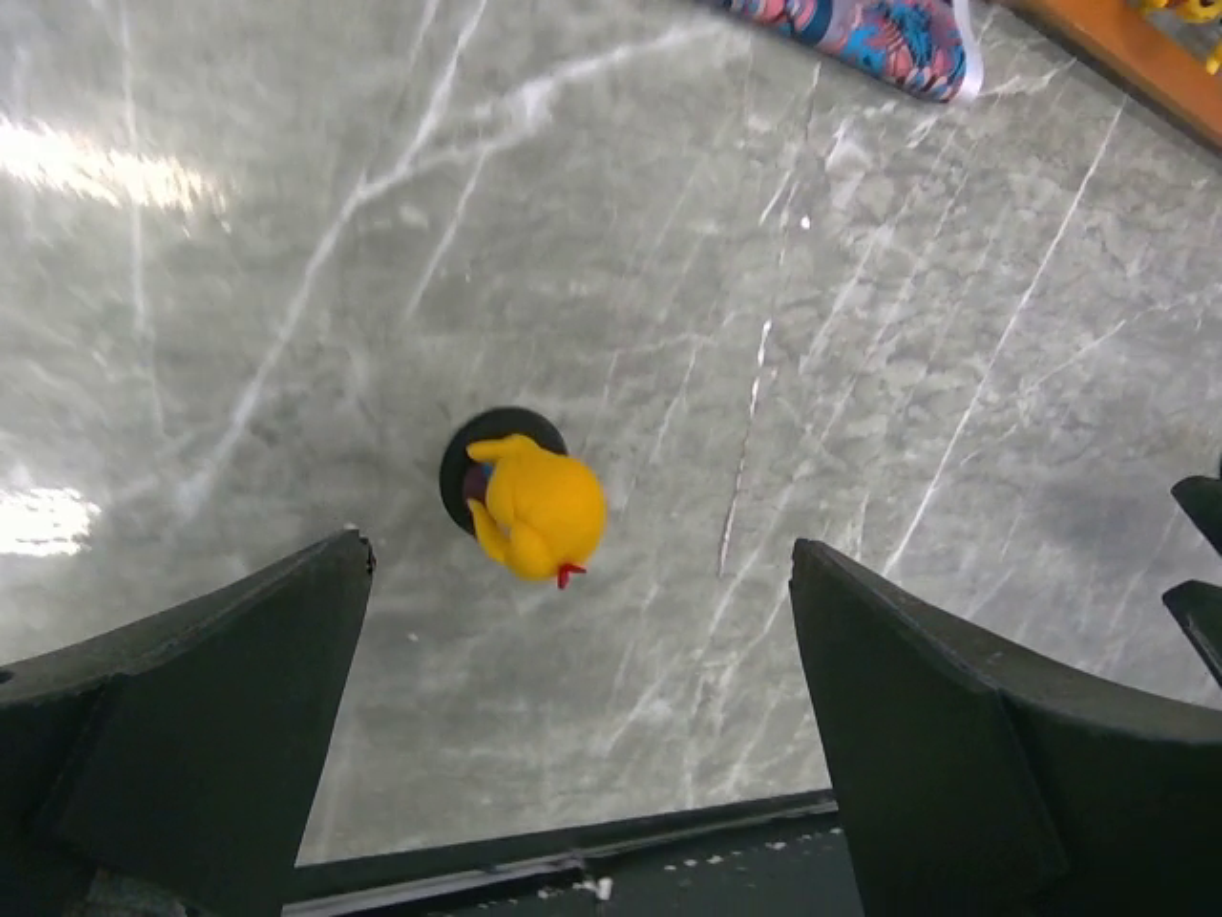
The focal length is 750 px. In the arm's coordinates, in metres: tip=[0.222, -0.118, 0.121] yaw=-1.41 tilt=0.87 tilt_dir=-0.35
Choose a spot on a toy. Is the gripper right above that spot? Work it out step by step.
Toy: at (516, 491)
Where the gripper would land: (423, 472)
Gap right in the picture ≈ 0.012 m
Gap up in the picture ≈ 0.001 m
Picture right, in the arm's axes = (cos(yaw), sin(yaw)) = (cos(-1.41), sin(-1.41)) = (0.160, -0.987)
Picture up, in the arm's axes = (-sin(yaw), cos(yaw)) = (0.987, 0.160)
Move = gap right × picture right + gap up × picture up = 0.012 × (0.160, -0.987) + 0.001 × (0.987, 0.160) = (0.003, -0.012) m
Goal = tip + move = (0.222, -0.118) + (0.003, -0.012) = (0.225, -0.130) m
Length of the move = √(0.003² + (-0.012)²) = 0.012 m
Lined up (within 0.02 m)? 0.012 < 0.02, so yes
